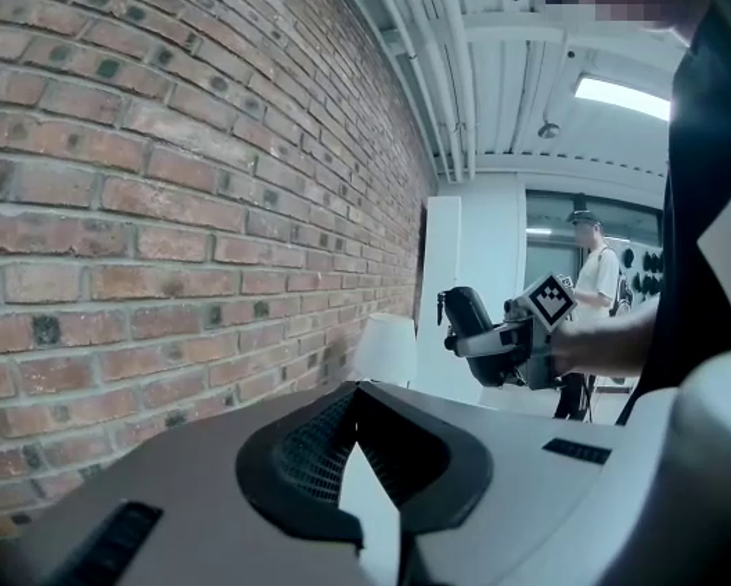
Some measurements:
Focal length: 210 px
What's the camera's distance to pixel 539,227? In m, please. 2.47 m
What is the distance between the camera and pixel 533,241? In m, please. 2.51 m
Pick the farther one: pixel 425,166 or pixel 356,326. pixel 425,166
